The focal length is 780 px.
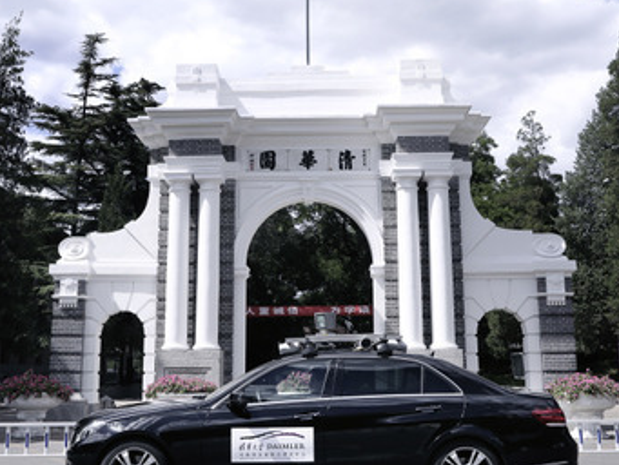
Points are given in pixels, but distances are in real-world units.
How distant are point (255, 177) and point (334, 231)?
18.5 meters

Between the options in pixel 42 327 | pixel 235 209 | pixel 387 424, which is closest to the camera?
pixel 387 424

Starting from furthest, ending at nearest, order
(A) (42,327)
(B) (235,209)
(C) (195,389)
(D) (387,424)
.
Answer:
1. (A) (42,327)
2. (B) (235,209)
3. (C) (195,389)
4. (D) (387,424)

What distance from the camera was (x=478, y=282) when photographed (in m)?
20.3

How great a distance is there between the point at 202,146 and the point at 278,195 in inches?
93.8

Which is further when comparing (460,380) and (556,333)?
(556,333)

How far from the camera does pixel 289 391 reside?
7.43 metres

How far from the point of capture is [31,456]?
12228 millimetres

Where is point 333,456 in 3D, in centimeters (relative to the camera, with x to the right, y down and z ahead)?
(21, 205, 716)

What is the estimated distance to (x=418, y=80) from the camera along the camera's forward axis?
20472 millimetres

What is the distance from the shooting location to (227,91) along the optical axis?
2108 cm

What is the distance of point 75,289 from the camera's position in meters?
20.2

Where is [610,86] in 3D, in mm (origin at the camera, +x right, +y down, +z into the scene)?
(13525, -6570, 35275)

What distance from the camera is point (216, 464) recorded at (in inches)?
281

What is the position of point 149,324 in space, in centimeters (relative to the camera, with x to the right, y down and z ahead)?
(-422, 242, 2047)

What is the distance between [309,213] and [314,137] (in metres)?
19.3

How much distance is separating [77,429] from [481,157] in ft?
127

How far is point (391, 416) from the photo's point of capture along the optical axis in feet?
23.7

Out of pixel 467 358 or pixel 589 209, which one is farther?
pixel 589 209

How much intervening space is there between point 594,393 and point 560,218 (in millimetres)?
21914

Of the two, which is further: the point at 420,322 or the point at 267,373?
the point at 420,322

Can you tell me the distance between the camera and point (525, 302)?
2021 cm

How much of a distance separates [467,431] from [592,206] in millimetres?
31686
